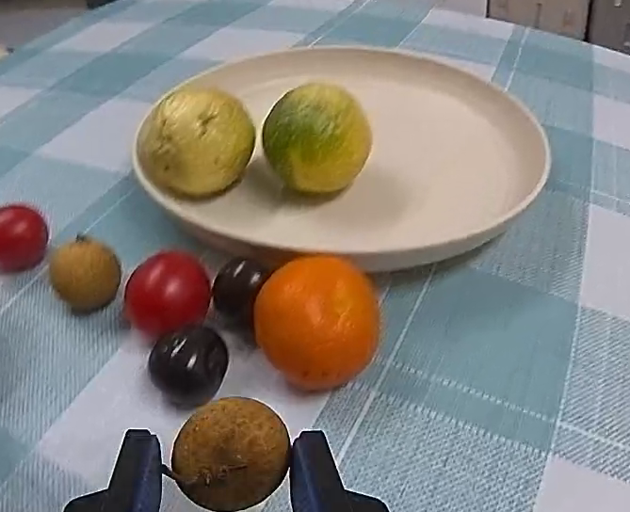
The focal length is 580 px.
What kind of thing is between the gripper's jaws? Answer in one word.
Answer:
Fruit
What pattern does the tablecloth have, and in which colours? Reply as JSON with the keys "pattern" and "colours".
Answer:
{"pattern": "checked", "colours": ["blue-green", "white"]}
quick q: pixel 486,358 farther from cam than the small brown fruit near 231,454? Write 1 for yes and 0 for no.
Answer:
1
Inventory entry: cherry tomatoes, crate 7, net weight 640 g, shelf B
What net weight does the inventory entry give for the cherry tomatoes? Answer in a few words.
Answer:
640 g
Please compute the straight-line distance between the small brown fruit near 231,454 and pixel 486,358. (Unit: inches)
Answer:
4.7in
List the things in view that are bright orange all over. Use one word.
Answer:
Orange
How much farther from the viewer is pixel 202,17 than pixel 339,95 in inches?
Answer:
11.1in
What is the distance between the camera and pixel 447,456 in inches?
Answer:
6.7in
